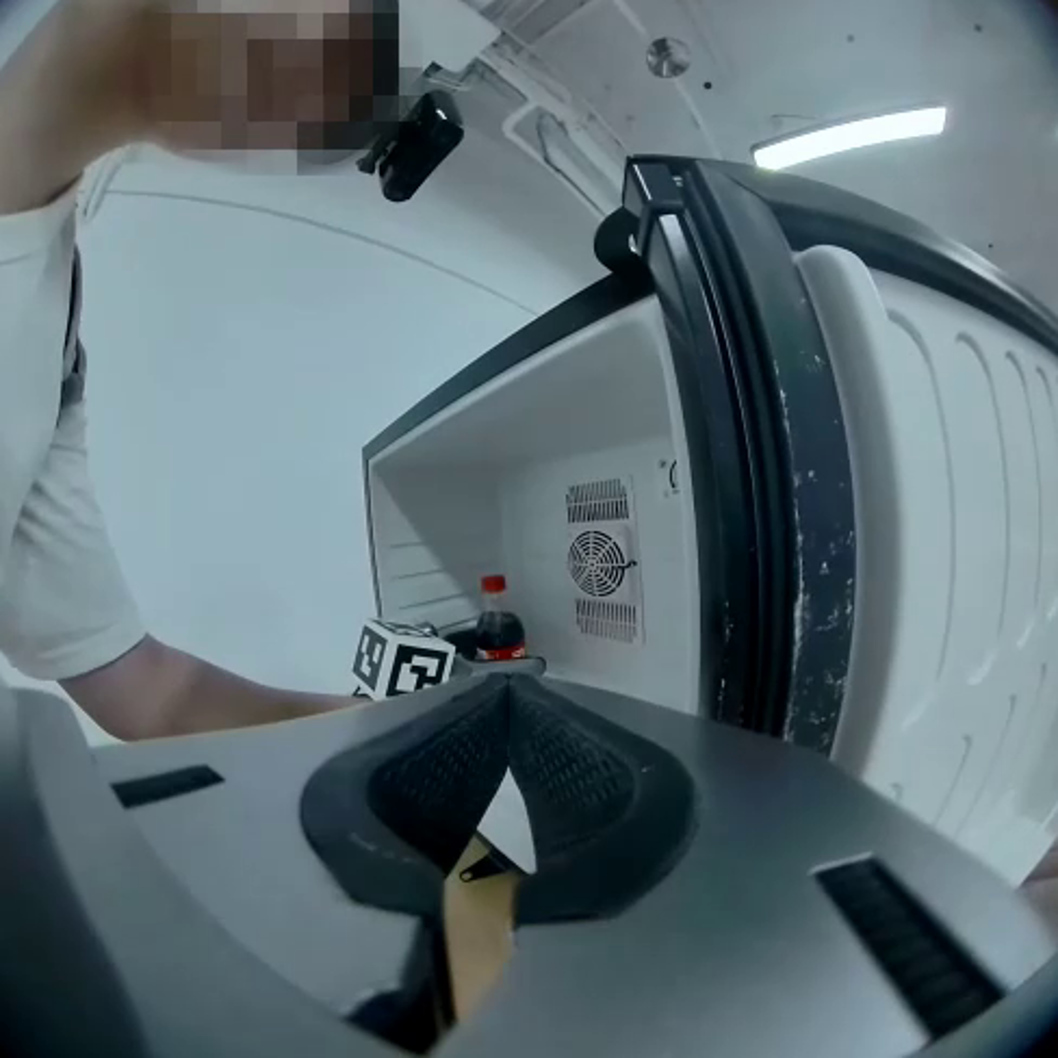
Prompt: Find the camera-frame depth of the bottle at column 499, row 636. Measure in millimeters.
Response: Depth: 363 millimeters.

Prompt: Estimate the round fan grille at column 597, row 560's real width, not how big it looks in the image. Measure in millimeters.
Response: Best guess: 82 millimeters.

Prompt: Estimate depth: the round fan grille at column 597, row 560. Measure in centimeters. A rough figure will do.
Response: 40 centimeters or so.

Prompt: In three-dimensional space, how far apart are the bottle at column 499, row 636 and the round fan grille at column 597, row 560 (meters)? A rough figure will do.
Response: Approximately 0.15 meters.

